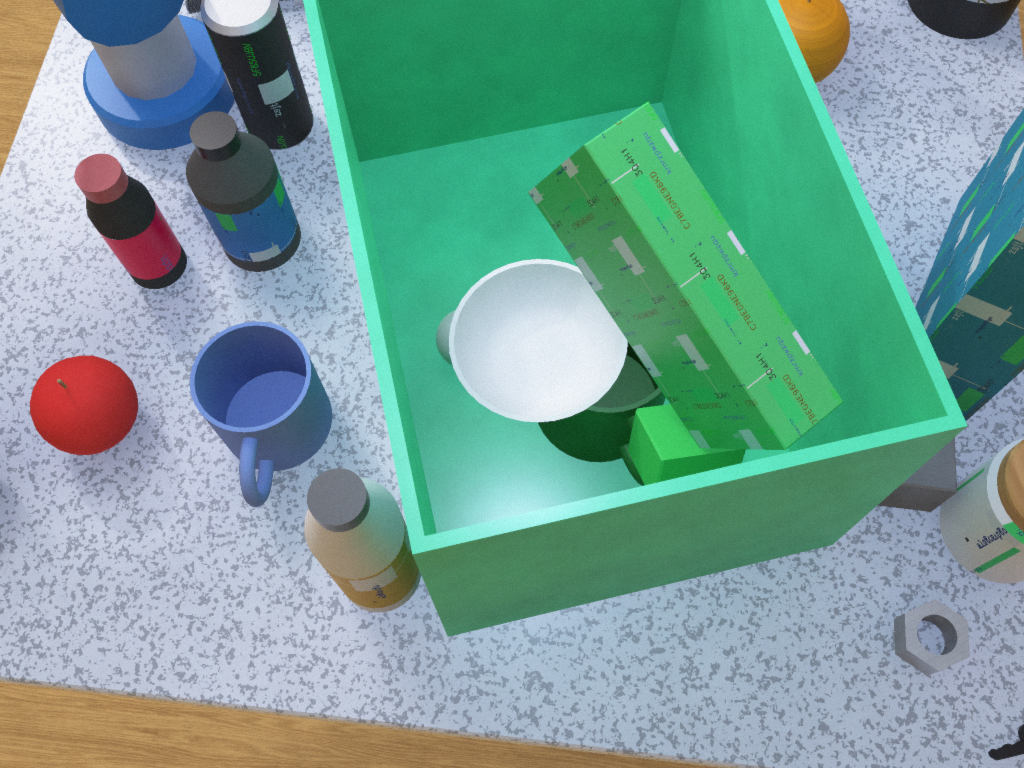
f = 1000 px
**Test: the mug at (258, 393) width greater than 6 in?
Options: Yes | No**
No

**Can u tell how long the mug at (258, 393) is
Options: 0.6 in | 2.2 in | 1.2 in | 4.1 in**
4.1 in

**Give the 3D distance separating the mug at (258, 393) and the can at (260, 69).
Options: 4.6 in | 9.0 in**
9.0 in

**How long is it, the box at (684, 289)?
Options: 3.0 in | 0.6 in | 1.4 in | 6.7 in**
6.7 in

